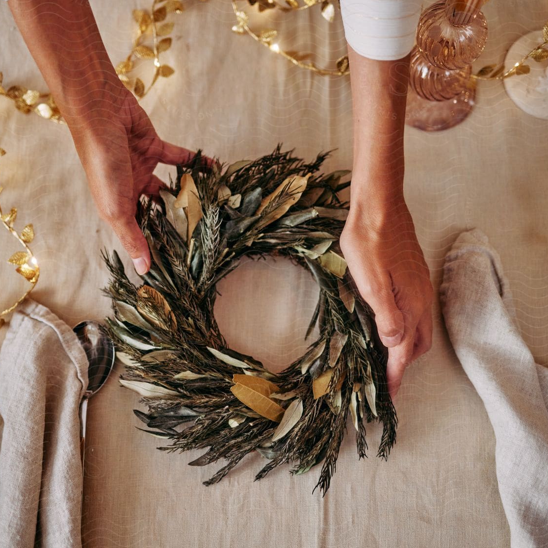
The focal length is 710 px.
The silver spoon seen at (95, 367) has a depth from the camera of 0.639 metres.
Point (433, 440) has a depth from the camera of 0.641 metres.
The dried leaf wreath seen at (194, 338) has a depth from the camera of 0.606 metres.
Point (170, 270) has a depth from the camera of 0.623 metres.
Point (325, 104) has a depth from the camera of 0.718 metres.
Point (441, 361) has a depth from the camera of 0.659 metres.
